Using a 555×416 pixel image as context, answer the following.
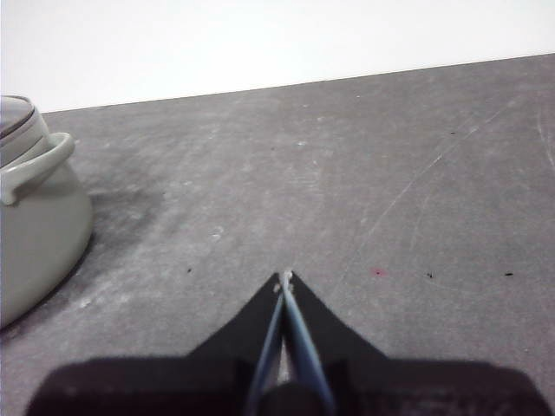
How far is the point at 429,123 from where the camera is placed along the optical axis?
0.502 m

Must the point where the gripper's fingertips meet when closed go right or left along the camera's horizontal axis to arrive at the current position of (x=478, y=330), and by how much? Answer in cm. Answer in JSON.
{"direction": "right", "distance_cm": 12.0}

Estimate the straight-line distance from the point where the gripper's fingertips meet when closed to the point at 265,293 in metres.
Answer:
0.023

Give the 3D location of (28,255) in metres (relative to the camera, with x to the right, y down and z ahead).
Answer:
(-0.191, 0.036, 0.294)

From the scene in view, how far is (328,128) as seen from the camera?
1.785 ft

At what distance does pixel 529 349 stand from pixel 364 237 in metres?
0.142

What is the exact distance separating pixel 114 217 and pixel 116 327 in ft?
0.559

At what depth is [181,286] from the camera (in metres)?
0.321

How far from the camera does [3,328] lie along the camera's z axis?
1.025 ft

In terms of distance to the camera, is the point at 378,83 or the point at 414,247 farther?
the point at 378,83

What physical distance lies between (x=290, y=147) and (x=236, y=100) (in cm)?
25.9

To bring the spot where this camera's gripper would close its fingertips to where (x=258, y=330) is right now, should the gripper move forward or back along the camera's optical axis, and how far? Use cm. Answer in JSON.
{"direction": "back", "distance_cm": 4.4}

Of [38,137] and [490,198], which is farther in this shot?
[490,198]

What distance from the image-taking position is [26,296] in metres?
0.298

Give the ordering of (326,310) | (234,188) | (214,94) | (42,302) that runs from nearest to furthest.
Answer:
(326,310) → (42,302) → (234,188) → (214,94)

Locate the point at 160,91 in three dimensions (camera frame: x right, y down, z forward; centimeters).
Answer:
(-25.4, -23.8, 80.7)

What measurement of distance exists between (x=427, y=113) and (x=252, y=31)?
0.364m

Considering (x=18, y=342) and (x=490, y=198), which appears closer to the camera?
(x=18, y=342)

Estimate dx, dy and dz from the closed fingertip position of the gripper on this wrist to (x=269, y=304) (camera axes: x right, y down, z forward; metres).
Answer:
(-0.004, 0.000, -0.031)

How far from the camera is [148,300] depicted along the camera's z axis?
1.028 feet

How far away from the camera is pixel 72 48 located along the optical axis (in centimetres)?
77.9

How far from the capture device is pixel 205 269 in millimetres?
334

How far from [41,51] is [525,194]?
0.888m

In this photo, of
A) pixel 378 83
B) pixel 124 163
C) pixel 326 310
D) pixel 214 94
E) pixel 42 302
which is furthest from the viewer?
pixel 214 94

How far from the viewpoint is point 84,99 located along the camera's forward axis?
2.769 ft

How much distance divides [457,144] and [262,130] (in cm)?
26.8

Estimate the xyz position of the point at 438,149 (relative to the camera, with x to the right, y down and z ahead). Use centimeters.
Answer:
(17.3, -6.5, 44.1)
